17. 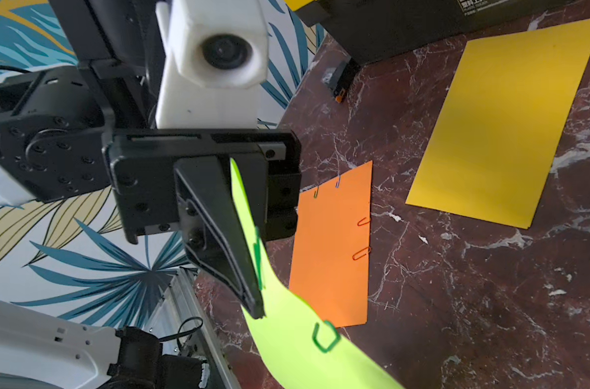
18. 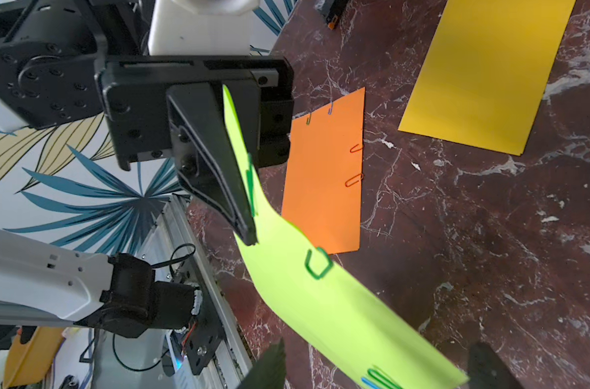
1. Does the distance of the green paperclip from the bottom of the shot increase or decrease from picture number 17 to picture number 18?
Increase
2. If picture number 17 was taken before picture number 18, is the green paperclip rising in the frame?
Yes
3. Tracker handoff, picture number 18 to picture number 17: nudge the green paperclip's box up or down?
Down
